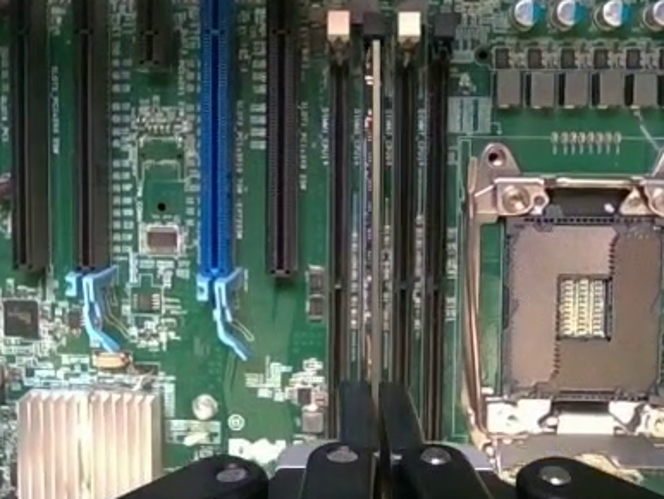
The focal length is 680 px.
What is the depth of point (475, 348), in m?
0.21
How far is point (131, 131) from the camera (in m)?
0.22
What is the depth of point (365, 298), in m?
0.21
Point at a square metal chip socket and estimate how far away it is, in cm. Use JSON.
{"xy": [585, 307], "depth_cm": 21.4}
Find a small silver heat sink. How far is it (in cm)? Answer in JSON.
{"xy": [88, 453], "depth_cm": 21.6}
